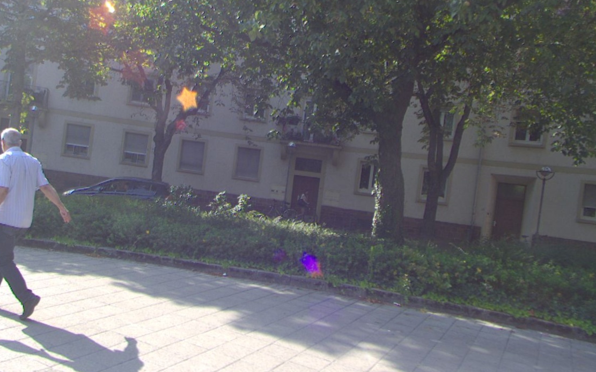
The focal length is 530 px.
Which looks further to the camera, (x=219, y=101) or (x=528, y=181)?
(x=219, y=101)

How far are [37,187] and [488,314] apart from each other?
5.65 metres

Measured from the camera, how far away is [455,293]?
747 centimetres

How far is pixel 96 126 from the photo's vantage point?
1042 inches

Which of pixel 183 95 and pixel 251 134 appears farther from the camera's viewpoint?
pixel 251 134

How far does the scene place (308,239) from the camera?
941cm

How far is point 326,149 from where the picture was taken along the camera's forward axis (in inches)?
1084

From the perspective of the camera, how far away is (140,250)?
26.2 ft

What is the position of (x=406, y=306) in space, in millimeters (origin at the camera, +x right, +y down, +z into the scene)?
(1361, 1498, 7042)

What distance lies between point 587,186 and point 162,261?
22634 mm

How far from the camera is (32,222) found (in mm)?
4662

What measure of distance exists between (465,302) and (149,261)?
4.46 m

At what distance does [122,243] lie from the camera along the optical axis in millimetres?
8144

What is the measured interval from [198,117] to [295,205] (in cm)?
680

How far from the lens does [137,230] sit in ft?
27.3

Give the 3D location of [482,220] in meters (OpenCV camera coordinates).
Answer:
(8.48, 1.54, 26.22)

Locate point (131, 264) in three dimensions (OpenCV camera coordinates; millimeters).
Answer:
(-2458, 1114, 7551)

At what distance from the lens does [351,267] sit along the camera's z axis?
784 centimetres

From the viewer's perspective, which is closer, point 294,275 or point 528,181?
point 294,275

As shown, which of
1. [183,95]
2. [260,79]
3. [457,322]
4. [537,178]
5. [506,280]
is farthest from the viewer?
[537,178]

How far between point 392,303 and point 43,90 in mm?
23938

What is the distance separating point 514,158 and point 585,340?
20.4 meters

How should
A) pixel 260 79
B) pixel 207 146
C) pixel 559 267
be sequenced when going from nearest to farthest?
pixel 559 267 → pixel 260 79 → pixel 207 146
